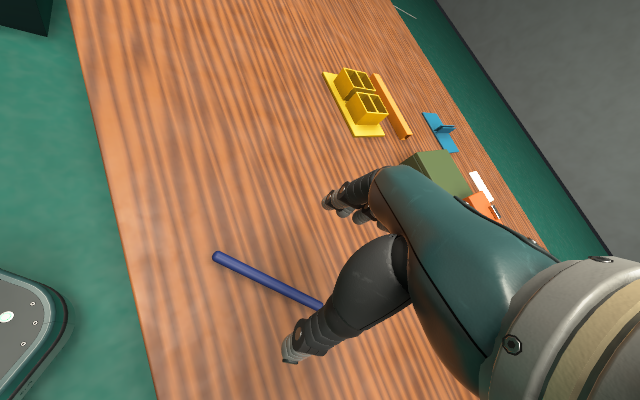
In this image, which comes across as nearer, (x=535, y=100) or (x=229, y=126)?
(x=229, y=126)

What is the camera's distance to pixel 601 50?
184.72 inches

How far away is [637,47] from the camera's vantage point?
14.382ft

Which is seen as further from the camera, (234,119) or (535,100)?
(535,100)

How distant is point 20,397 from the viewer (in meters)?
0.577

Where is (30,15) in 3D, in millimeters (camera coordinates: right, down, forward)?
(-1087, -693, 923)

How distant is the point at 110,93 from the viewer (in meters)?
0.270

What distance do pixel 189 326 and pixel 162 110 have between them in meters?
0.243

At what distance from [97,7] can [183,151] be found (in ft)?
0.712

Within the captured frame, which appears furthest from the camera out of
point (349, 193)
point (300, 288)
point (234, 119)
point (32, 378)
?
point (32, 378)

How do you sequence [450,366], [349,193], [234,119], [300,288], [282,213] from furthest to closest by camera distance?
1. [234,119]
2. [282,213]
3. [300,288]
4. [349,193]
5. [450,366]

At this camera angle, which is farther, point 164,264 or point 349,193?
point 164,264

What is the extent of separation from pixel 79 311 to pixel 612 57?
7.906 m

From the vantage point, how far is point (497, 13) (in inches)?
226.07

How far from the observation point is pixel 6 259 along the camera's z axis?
27.38 inches

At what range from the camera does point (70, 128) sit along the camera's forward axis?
909 millimetres

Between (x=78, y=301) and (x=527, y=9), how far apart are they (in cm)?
828.7

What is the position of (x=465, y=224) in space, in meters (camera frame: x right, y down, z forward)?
(0.048, 0.008, 0.081)

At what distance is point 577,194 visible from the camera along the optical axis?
17.296 feet

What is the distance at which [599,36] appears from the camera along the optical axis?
4.681 m

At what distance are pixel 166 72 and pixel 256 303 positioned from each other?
31.0cm

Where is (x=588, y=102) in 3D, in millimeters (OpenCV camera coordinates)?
(5385, -1956, 4929)

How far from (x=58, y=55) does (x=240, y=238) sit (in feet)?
4.443
